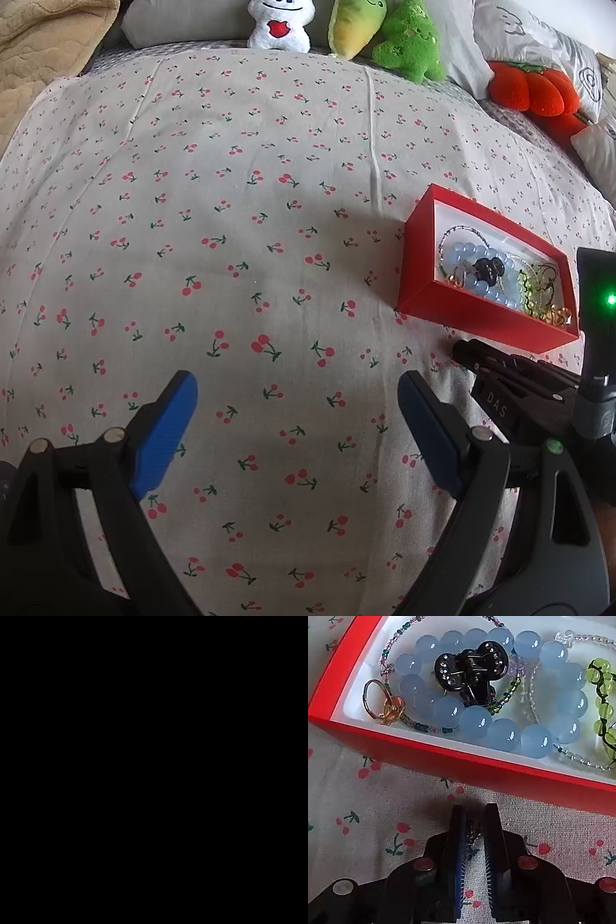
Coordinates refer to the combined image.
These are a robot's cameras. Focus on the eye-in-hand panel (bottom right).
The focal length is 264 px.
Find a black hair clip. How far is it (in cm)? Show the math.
Position in the image: (472, 670)
Edges: (442, 687), (508, 667)
Span in the image = sqrt((508 - 442)**2 + (687 - 667)**2) = 69 px
True span ~ 2.4 cm
Depth = focal length * true span / span in the image = 264 * 2.4 / 69 = 9.2 cm
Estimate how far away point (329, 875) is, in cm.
10.8
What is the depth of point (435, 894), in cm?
6.9
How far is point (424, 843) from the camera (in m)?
0.11
